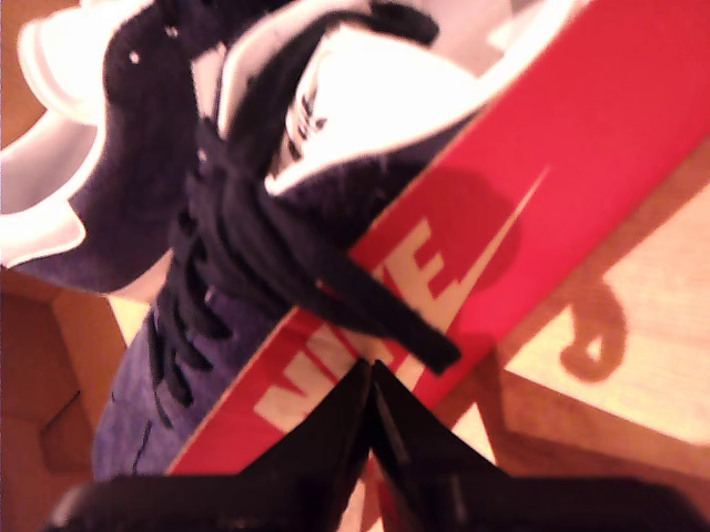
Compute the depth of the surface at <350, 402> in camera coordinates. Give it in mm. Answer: 104
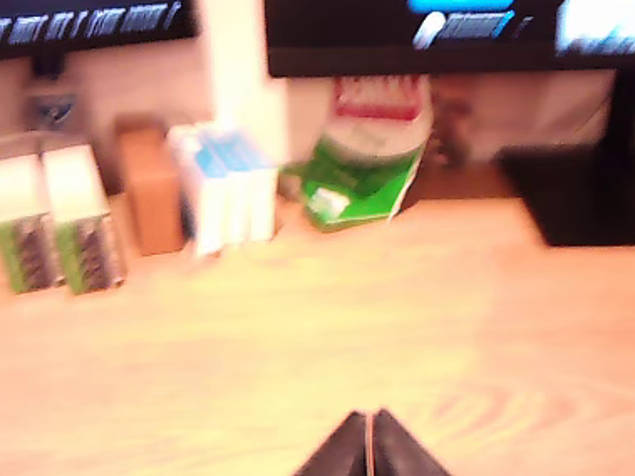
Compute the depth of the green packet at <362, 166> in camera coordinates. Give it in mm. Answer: 590
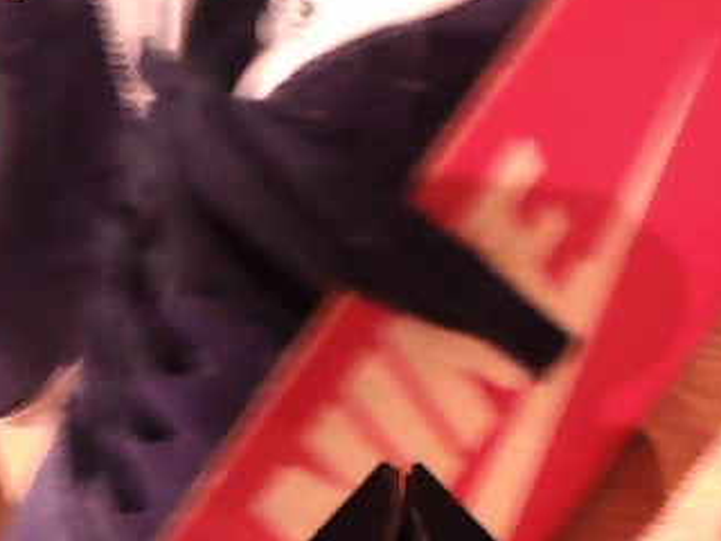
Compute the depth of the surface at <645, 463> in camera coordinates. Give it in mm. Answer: 190
